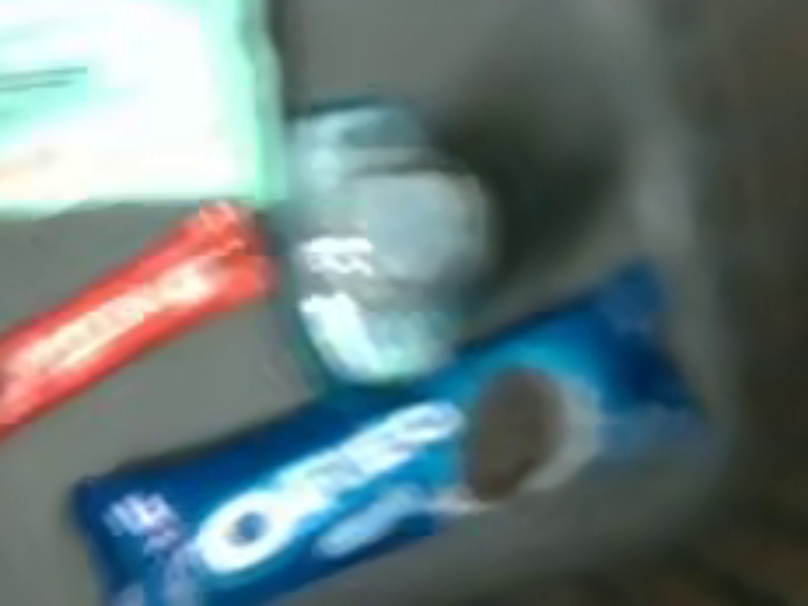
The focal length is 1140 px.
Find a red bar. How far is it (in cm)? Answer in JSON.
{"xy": [26, 366], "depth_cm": 36.1}
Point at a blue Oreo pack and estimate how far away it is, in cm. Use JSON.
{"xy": [393, 464], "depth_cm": 36.2}
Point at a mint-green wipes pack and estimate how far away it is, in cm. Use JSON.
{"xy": [50, 92], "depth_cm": 35.1}
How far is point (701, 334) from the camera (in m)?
0.41
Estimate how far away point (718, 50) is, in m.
0.38
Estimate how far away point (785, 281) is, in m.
0.36
